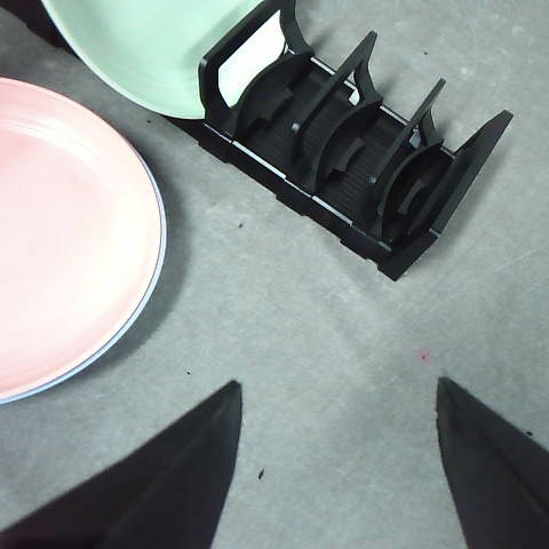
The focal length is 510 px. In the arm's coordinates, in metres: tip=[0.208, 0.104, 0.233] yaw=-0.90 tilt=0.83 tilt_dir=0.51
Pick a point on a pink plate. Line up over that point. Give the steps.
Pink plate: pixel (44, 229)
Spot straight below the gripper: (271, 470)
Offset right in the image ≈ -0.154 m
Offset up in the image ≈ 0.135 m
Image right, in the arm's axes = (cos(yaw), sin(yaw)) = (cos(-0.90), sin(-0.90)) = (0.622, -0.783)
Image up, in the arm's axes = (-sin(yaw), cos(yaw)) = (0.783, 0.622)
Move = offset right × image right + offset up × image up = -0.154 × (0.622, -0.783) + 0.135 × (0.783, 0.622) = (0.010, 0.205) m
Goal = tip + move = (0.208, 0.104) + (0.010, 0.205) = (0.218, 0.309) m
Length of the move = √(0.010² + 0.205²) = 0.205 m
Lined up before the move (within 0.02 m)? 0.205 ≥ 0.02, so no
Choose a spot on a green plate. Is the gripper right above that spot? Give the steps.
Green plate: pixel (159, 39)
Spot straight below the gripper: (271, 470)
Offset right in the image ≈ -0.098 m
Offset up in the image ≈ 0.259 m
Image right, in the arm's axes = (cos(yaw), sin(yaw)) = (cos(-0.90), sin(-0.90)) = (0.622, -0.783)
Image up, in the arm's axes = (-sin(yaw), cos(yaw)) = (0.783, 0.622)
Move = offset right × image right + offset up × image up = -0.098 × (0.622, -0.783) + 0.259 × (0.783, 0.622) = (0.142, 0.238) m
Goal = tip + move = (0.208, 0.104) + (0.142, 0.238) = (0.350, 0.342) m
Length of the move = √(0.142² + 0.238²) = 0.277 m
Lined up (within 0.02 m)? 0.277 ≥ 0.02, so no
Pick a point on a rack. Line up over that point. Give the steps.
Rack: pixel (352, 160)
Spot straight below the gripper: (271, 470)
Offset right in the image ≈ 0.044 m
Offset up in the image ≈ 0.219 m
Image right, in the arm's axes = (cos(yaw), sin(yaw)) = (cos(-0.90), sin(-0.90)) = (0.622, -0.783)
Image up, in the arm's axes = (-sin(yaw), cos(yaw)) = (0.783, 0.622)
Move = offset right × image right + offset up × image up = 0.044 × (0.622, -0.783) + 0.219 × (0.783, 0.622) = (0.199, 0.102) m
Goal = tip + move = (0.208, 0.104) + (0.199, 0.102) = (0.407, 0.206) m
Length of the move = √(0.199² + 0.102²) = 0.224 m
Lined up before the move (within 0.02 m)? 0.224 ≥ 0.02, so no
